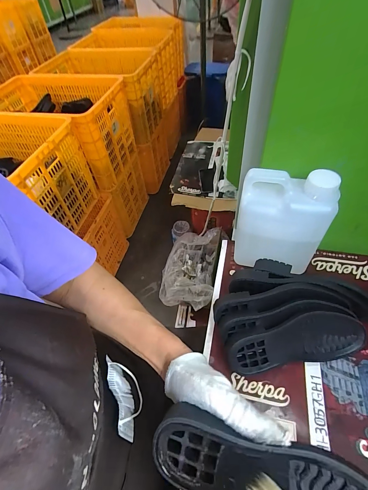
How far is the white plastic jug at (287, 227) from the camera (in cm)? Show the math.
Edges: (238, 211), (338, 211)
Actual size: about 15.5 cm
Apparent size = 338 - 238 = 100 px
Focal length: about 250 px
Depth = focal length * actual size / apparent size = 250 * 15.5 / 100 = 38.8 cm
